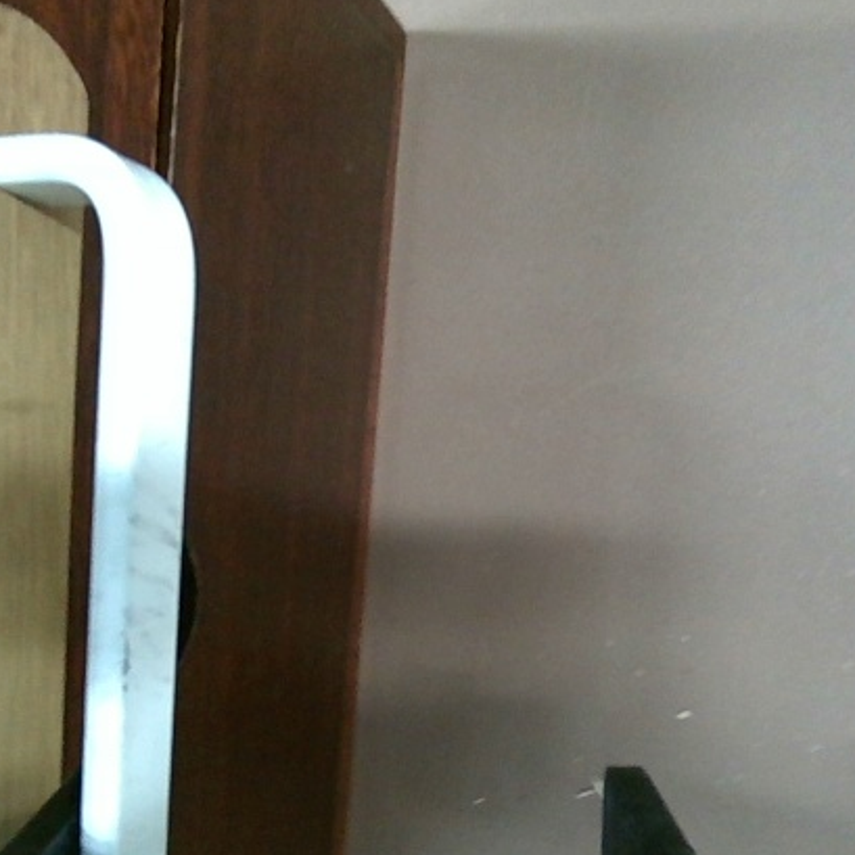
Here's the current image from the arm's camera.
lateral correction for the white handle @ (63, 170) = left
